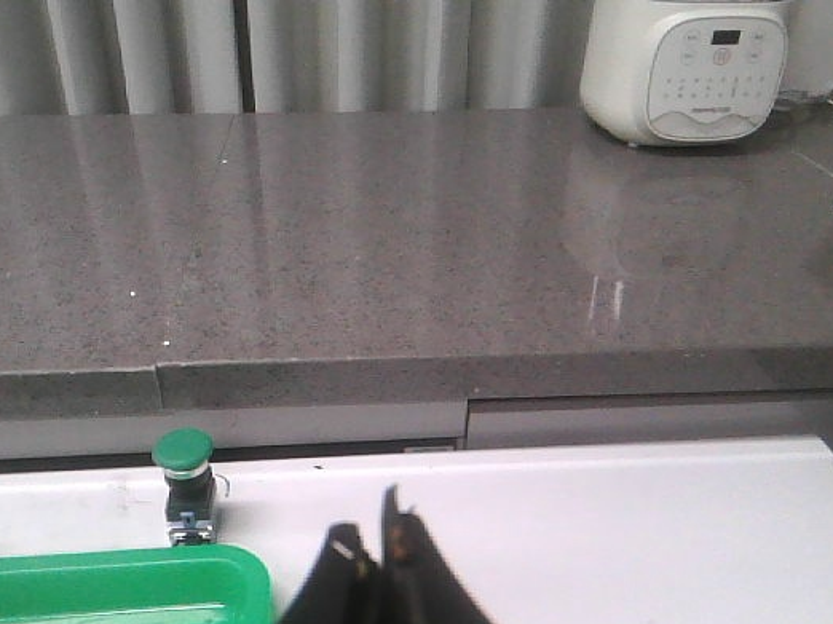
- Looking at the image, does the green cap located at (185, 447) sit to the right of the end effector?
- No
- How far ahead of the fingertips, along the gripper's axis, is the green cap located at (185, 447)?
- Along where the gripper points, the separation between its tips and the green cap located at (185, 447) is 359 mm.
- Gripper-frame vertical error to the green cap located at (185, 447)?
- In the gripper's frame, the vertical correction needed to align with the green cap located at (185, 447) is 158 mm down.
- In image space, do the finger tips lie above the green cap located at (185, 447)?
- No.
